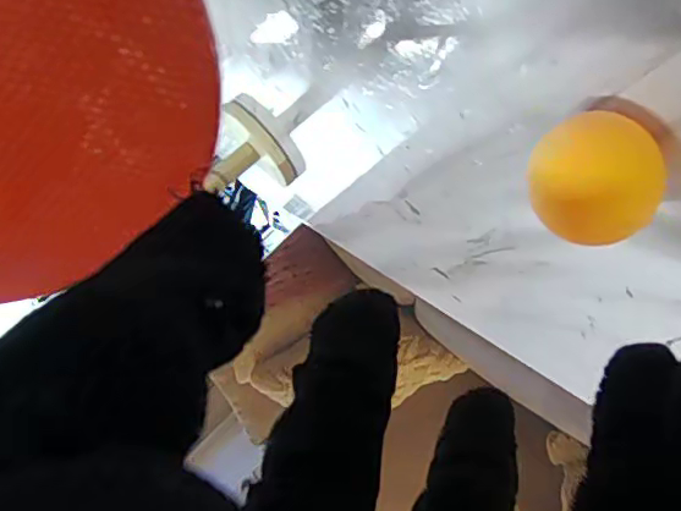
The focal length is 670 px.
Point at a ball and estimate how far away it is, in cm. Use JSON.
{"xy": [594, 166], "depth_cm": 18.7}
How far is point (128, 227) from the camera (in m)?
0.174
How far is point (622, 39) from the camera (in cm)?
17.8
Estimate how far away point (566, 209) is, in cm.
19.1
